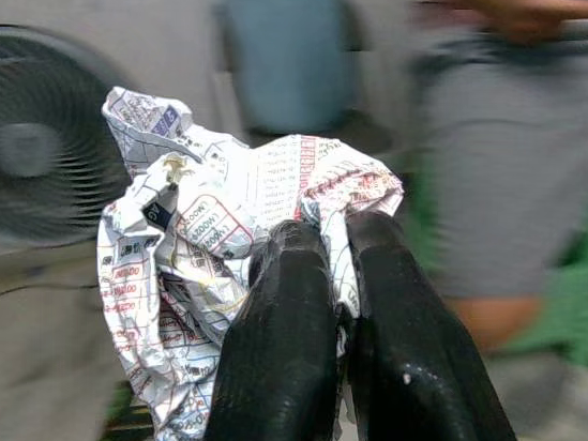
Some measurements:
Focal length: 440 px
how far away is the surface at <93, 64> from the camera in this shot
Answer in a sentence. Looking through the camera, the surface at <93, 64> is about 0.506 m away.
how far away is the crumpled printed paper wad at pixel <199, 261> from the camera in this shot
Answer in a sentence. Looking through the camera, the crumpled printed paper wad at pixel <199, 261> is about 0.098 m away.
how far away is the surface at <298, 222> from the camera in this shot
Answer in a sentence. Looking through the camera, the surface at <298, 222> is about 0.093 m away.
how far away is the surface at <480, 135> from the camera in this shot
Answer in a sentence. Looking through the camera, the surface at <480, 135> is about 0.539 m away.
how far away is the surface at <91, 64> from the camera in this shot
Answer in a sentence. Looking through the camera, the surface at <91, 64> is about 0.505 m away.
